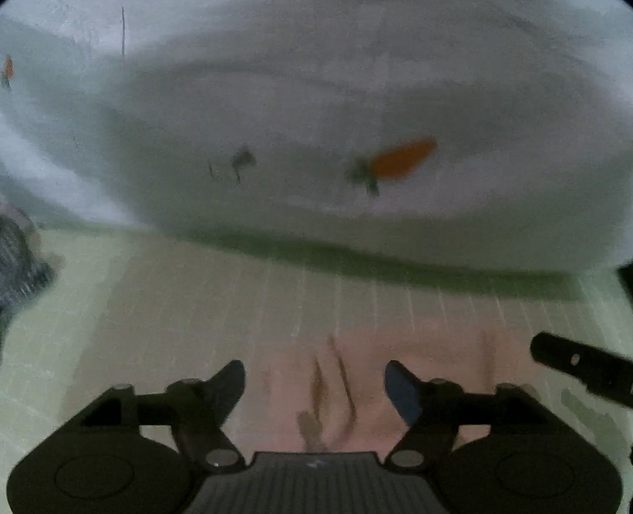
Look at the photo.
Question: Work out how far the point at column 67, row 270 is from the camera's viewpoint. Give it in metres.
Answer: 0.384 m

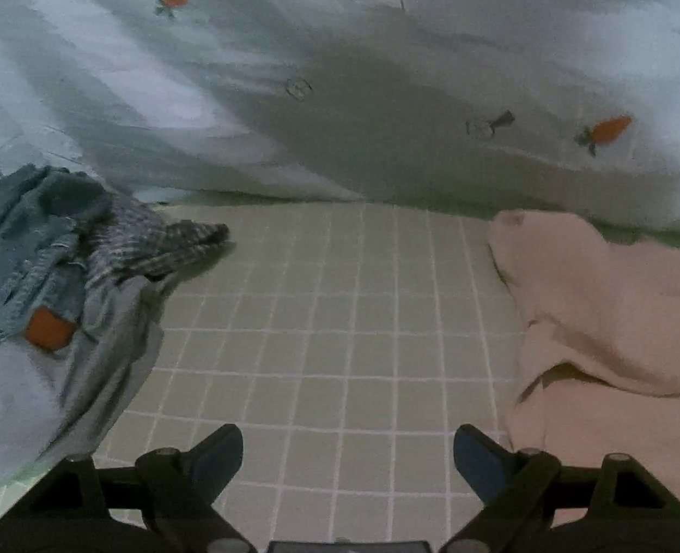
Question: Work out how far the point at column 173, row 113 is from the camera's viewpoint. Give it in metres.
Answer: 0.443 m

